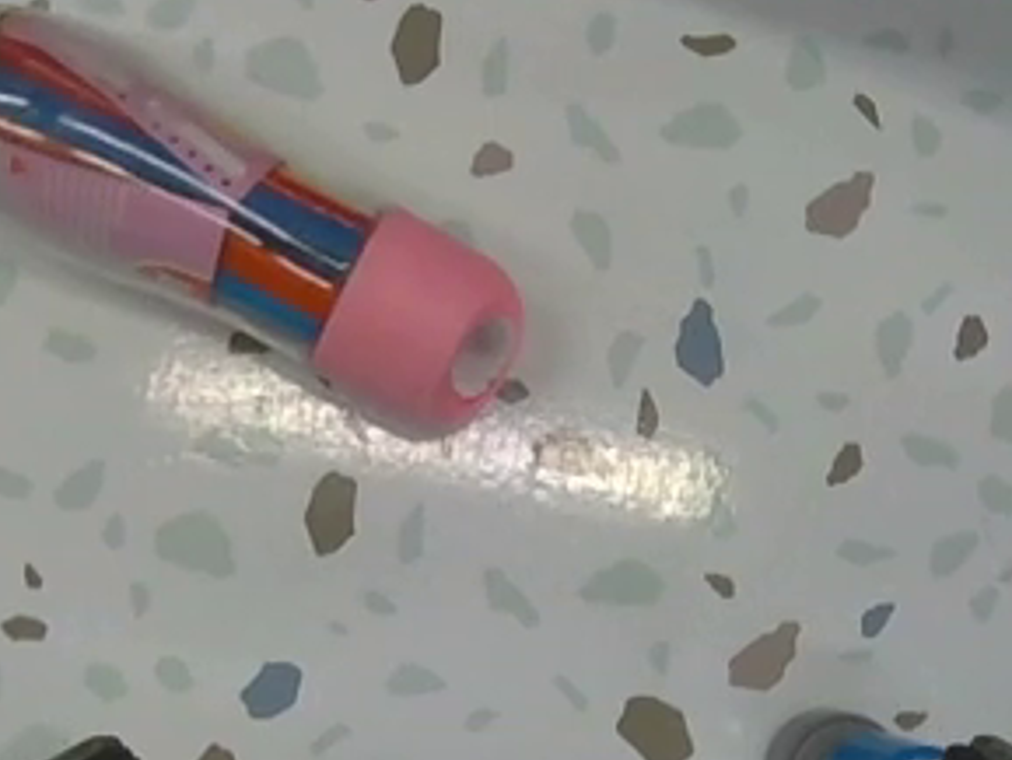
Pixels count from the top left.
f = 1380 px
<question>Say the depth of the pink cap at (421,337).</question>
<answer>Approximately 301 mm.</answer>
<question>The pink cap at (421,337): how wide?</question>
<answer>Approximately 41 mm.</answer>
